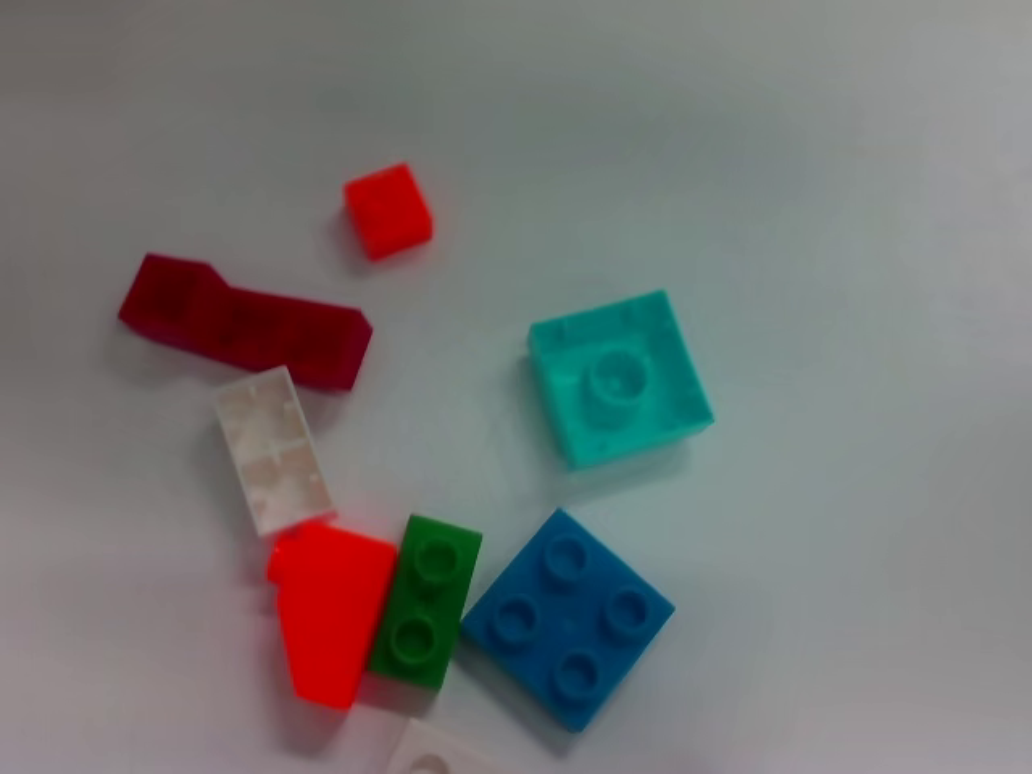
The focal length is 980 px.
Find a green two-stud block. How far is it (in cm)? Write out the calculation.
Position in the image: (423, 602)
Opposite edges: (405, 680), (448, 525)
Size in pixels = √((448 - 405)² + (680 - 525)²) = 161 px
Actual size ≈ 3.1 cm
Depth = focal length · actual size / size in pixels = 980 · 3.1 / 161 = 18.9 cm
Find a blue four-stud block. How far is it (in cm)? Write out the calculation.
Position in the image: (568, 616)
Opposite edges: (516, 681), (621, 560)
Size in pixels = √((621 - 516)² + (681 - 560)²) = 160 px
Actual size ≈ 3.1 cm
Depth = focal length · actual size / size in pixels = 980 · 3.1 / 160 = 19.0 cm
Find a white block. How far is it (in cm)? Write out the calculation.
Position in the image: (276, 450)
Opposite edges: (247, 378), (297, 522)
Size in pixels = √((297 - 247)² + (522 - 378)²) = 152 px
Actual size ≈ 3.2 cm
Depth = focal length · actual size / size in pixels = 980 · 3.2 / 152 = 20.6 cm
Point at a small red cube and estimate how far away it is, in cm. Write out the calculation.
Position in the image: (389, 212)
Opposite edges: (373, 172), (403, 250)
Size in pixels = √((403 - 373)² + (250 - 172)²) = 84 px
Actual size ≈ 1.8 cm
Depth = focal length · actual size / size in pixels = 980 · 1.8 / 84 = 21.0 cm
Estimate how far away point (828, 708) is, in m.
0.203
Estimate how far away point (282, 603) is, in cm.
18.6
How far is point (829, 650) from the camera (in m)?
0.207
